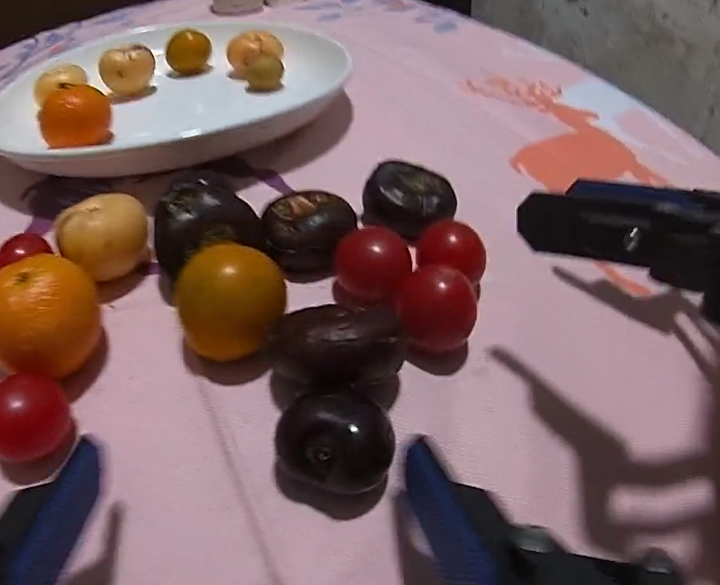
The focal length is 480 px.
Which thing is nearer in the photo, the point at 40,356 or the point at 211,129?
the point at 40,356

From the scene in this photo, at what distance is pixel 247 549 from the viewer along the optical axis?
0.116 meters

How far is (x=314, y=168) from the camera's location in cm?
25.3

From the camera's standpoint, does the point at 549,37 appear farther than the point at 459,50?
Yes

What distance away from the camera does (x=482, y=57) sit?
422 millimetres

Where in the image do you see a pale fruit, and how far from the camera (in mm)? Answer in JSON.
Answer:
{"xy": [103, 235], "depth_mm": 164}

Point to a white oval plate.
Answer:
(227, 125)

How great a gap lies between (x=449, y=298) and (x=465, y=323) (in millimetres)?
11

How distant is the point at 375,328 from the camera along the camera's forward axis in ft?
0.455

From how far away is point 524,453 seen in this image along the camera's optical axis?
0.481 ft

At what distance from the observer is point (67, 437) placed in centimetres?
13.1

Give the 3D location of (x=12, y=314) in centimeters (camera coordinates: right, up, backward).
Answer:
(-10.9, -0.6, -12.2)

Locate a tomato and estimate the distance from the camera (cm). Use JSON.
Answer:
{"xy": [25, 416], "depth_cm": 11.1}

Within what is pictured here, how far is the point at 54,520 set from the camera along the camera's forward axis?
2.71 inches

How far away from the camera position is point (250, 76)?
30.2 centimetres

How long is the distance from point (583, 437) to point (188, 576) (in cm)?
13.7

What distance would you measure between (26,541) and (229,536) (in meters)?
0.068

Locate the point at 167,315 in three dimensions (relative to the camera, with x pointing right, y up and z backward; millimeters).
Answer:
(-74, -9, -173)

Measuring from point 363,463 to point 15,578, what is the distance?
8.7 cm

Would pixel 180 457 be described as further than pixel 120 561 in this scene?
Yes
